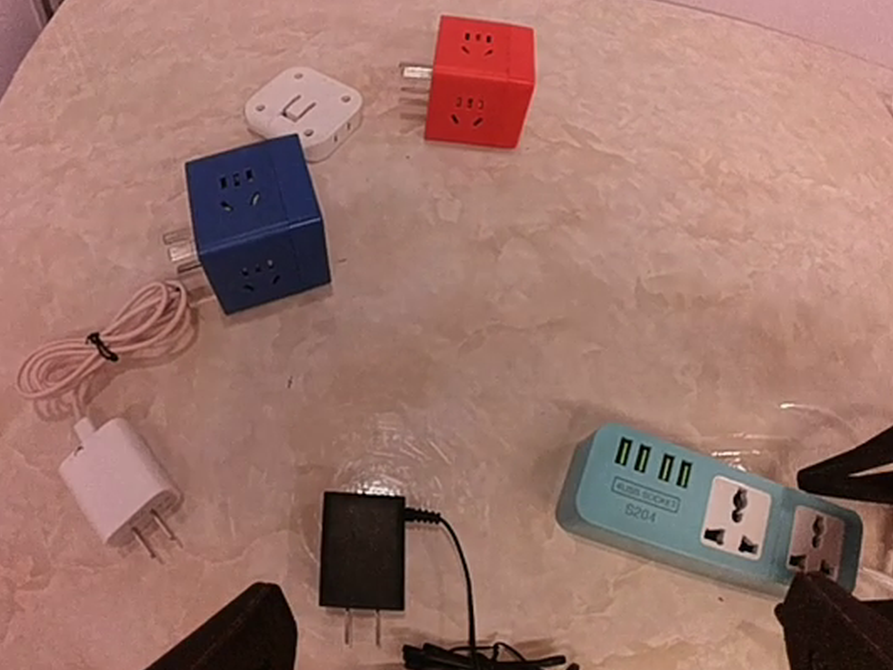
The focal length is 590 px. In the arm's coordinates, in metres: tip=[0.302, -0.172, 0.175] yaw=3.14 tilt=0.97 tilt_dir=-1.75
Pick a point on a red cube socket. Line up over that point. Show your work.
Red cube socket: pixel (484, 61)
Spot straight below the gripper: (443, 615)
Error right in the image: about 0.003 m
Error up in the image: about 0.280 m
Image right, in the arm's axes = (cos(yaw), sin(yaw)) = (cos(3.14), sin(3.14)) = (-1.000, 0.002)
Image up, in the arm's axes = (-sin(yaw), cos(yaw)) = (-0.002, -1.000)
Move = error right * image right + error up * image up = 0.003 * (-1.000, 0.002) + 0.280 * (-0.002, -1.000) = (-0.004, -0.280) m
Target = tip + move = (0.302, -0.172) + (-0.004, -0.280) = (0.298, -0.452) m
Length of the move = sqrt((-0.004)^2 + (-0.280)^2) = 0.280 m
Lined up already (within 0.02 m)? 0.280 >= 0.02, so no
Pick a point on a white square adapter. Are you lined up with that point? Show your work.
White square adapter: pixel (309, 104)
Spot straight below the gripper: (443, 615)
Error right in the image: about -0.097 m
Error up in the image: about 0.275 m
Image right, in the arm's axes = (cos(yaw), sin(yaw)) = (cos(3.14), sin(3.14)) = (-1.000, 0.002)
Image up, in the arm's axes = (-sin(yaw), cos(yaw)) = (-0.002, -1.000)
Move = error right * image right + error up * image up = -0.097 * (-1.000, 0.002) + 0.275 * (-0.002, -1.000) = (0.096, -0.275) m
Target = tip + move = (0.302, -0.172) + (0.096, -0.275) = (0.398, -0.447) m
Length of the move = sqrt(0.096^2 + (-0.275)^2) = 0.291 m
Lined up (within 0.02 m)? 0.291 >= 0.02, so no
